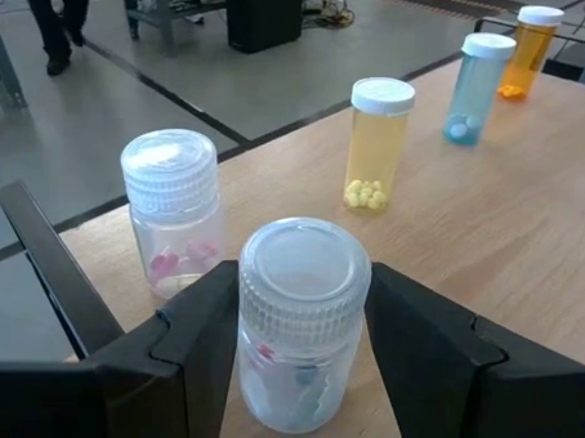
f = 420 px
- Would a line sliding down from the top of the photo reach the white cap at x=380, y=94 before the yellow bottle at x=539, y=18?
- No
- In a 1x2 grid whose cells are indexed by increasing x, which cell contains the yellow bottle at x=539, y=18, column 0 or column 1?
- Column 1
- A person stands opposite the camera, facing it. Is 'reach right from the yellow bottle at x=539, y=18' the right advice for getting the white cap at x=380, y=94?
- Yes
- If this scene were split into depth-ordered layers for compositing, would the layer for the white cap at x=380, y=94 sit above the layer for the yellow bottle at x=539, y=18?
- Yes
